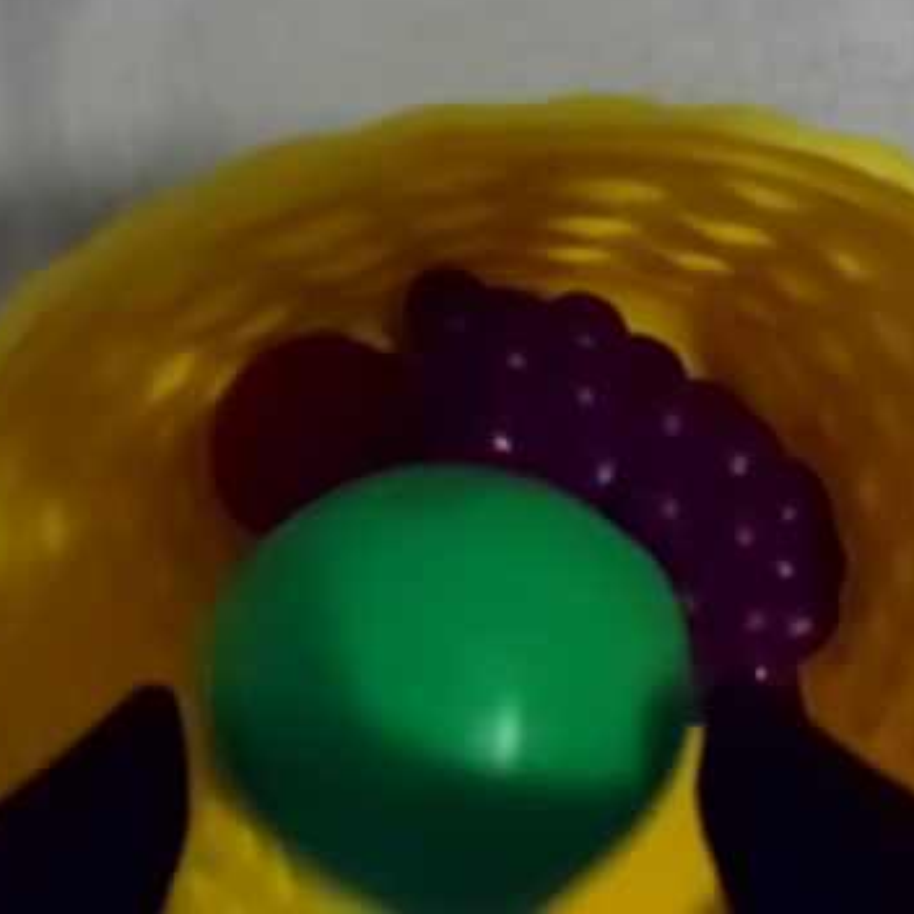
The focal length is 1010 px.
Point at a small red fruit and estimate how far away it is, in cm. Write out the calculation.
Position in the image: (289, 419)
Endpoints: (214, 470), (397, 362)
Size in the image = sqrt((397 - 214)**2 + (470 - 362)**2) = 212 px
Real size ~ 4.9 cm
Depth = focal length * real size / size in the image = 1010 * 4.9 / 212 = 23.3 cm
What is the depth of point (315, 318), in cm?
21.9
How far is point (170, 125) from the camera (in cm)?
25.8
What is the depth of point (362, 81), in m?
0.251
